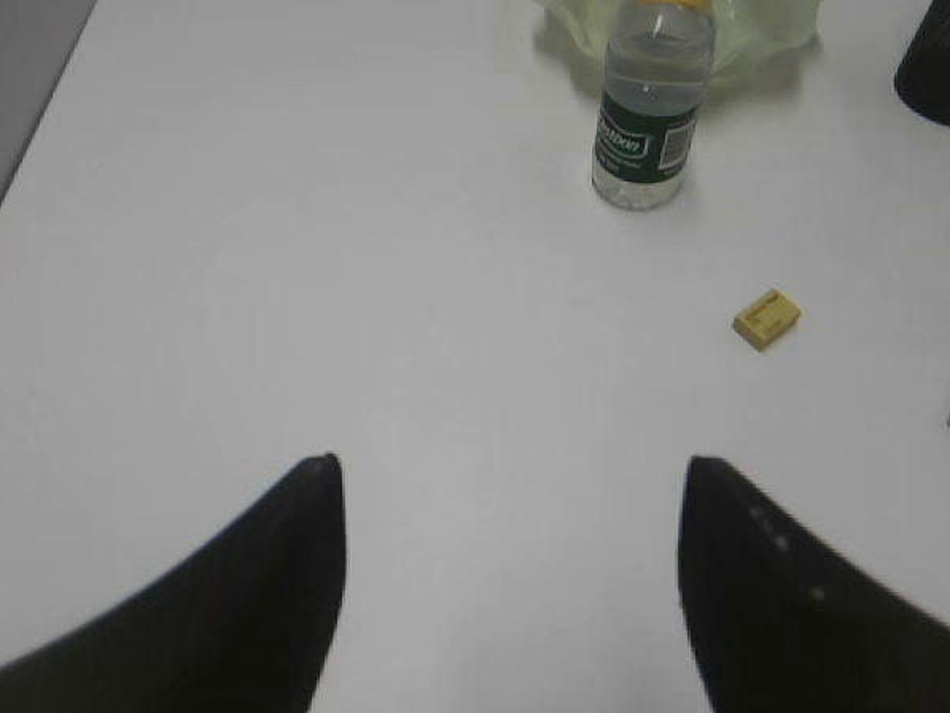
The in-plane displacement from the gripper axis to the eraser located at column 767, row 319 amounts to 14.8 cm to the right and 9.1 cm down.
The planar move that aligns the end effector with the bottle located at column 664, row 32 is 8.5 cm to the right and 5.8 cm up.
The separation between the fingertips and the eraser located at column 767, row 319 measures 34.9 cm.
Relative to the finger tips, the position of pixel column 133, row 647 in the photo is lower.
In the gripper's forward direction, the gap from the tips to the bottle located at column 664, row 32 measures 33.3 cm.
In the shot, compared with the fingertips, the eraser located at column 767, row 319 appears higher.
